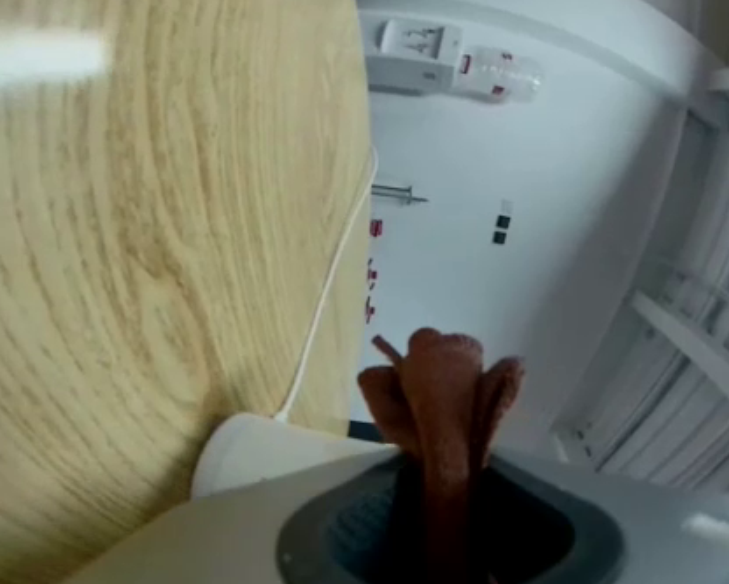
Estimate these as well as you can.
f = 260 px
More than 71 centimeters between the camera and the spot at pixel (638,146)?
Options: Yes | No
Yes
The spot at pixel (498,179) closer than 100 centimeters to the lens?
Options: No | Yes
No
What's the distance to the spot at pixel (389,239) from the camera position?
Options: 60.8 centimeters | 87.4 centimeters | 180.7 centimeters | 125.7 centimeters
180.7 centimeters
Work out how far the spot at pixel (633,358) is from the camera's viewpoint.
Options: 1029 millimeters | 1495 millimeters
1495 millimeters
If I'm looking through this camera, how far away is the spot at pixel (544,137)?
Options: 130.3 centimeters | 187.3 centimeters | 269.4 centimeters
130.3 centimeters
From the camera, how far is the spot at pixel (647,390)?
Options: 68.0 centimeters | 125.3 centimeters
125.3 centimeters
